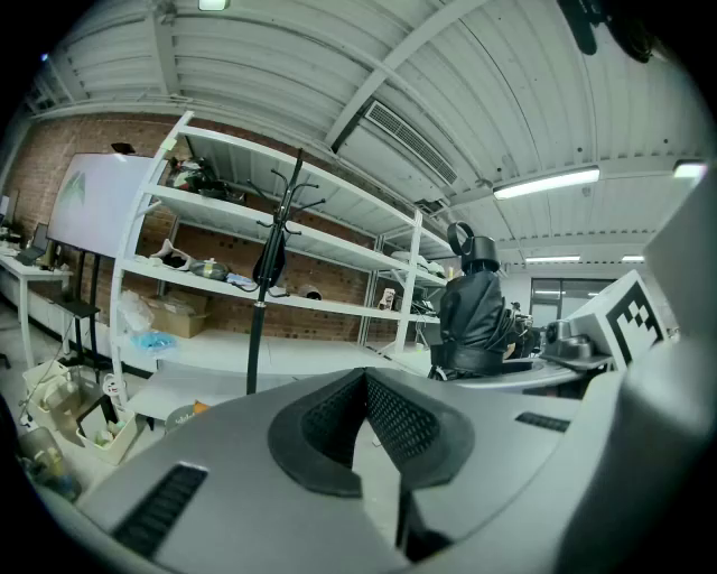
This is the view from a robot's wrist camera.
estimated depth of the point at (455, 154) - 1.50m
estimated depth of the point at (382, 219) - 1.50m
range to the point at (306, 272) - 1.59m
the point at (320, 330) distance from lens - 1.67m
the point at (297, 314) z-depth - 1.54m
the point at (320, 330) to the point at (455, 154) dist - 2.48m
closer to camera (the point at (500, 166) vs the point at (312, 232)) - the point at (312, 232)
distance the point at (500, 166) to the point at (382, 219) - 1.64m
